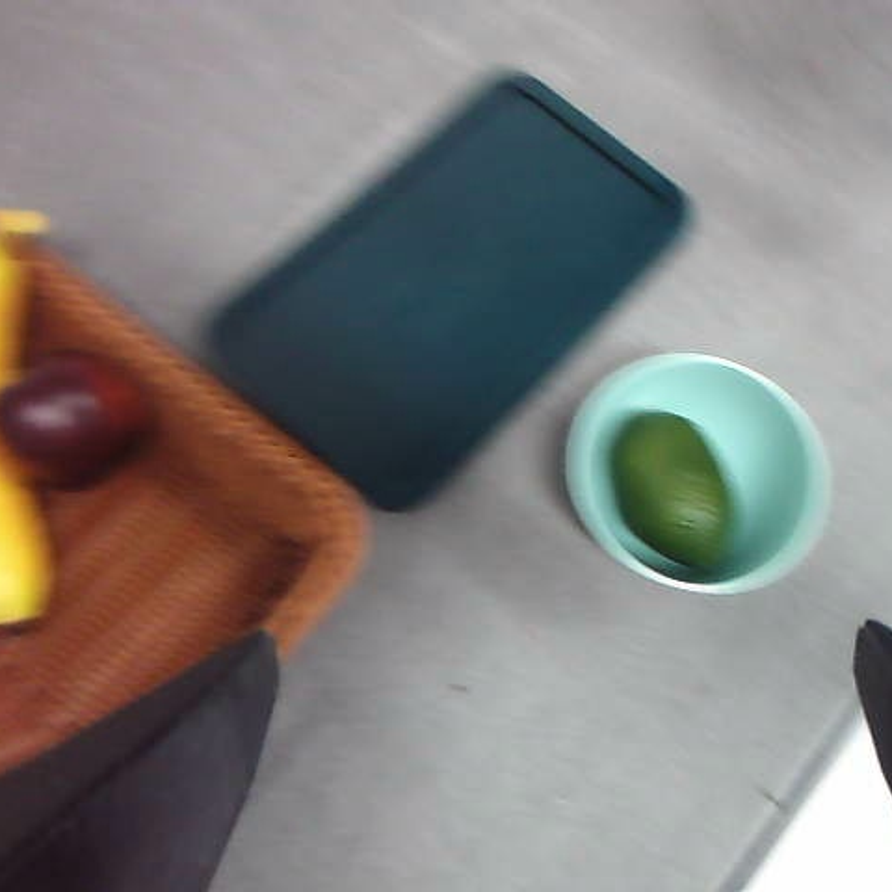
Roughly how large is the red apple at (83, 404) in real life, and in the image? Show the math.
Physical span: about 6.0 cm
Edge pixels: (23, 460), (120, 371)
Span in the image = sqrt((120 - 23)^2 + (460 - 371)^2) = 132 px
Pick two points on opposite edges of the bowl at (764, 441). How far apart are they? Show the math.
Physical span: about 11.7 cm
Edge pixels: (676, 585), (721, 359)
Span in the image = sqrt((721 - 676)^2 + (585 - 359)^2) = 230 px
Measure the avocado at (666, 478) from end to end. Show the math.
Physical span: about 8.2 cm
Edge pixels: (645, 414), (696, 568)
Span in the image = sqrt((696 - 645)^2 + (568 - 414)^2) = 162 px
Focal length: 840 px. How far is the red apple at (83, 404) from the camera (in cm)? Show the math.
Distance = focal length * physical span / span in the image = 840 * 6.0 / 132 = 38.2 cm
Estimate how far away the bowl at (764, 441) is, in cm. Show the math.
Distance = focal length * physical span / span in the image = 840 * 11.7 / 230 = 42.7 cm
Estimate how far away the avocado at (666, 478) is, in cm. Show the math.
Distance = focal length * physical span / span in the image = 840 * 8.2 / 162 = 42.5 cm
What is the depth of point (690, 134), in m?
0.542
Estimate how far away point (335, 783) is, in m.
0.405
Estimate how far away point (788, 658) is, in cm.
43.5
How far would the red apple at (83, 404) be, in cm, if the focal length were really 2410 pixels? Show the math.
Distance = focal length * physical span / span in the image = 2410 * 6.0 / 132 = 109.5 cm
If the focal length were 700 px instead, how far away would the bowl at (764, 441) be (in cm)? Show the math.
Distance = focal length * physical span / span in the image = 700 * 11.7 / 230 = 35.6 cm
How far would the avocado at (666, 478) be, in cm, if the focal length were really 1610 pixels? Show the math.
Distance = focal length * physical span / span in the image = 1610 * 8.2 / 162 = 81.5 cm
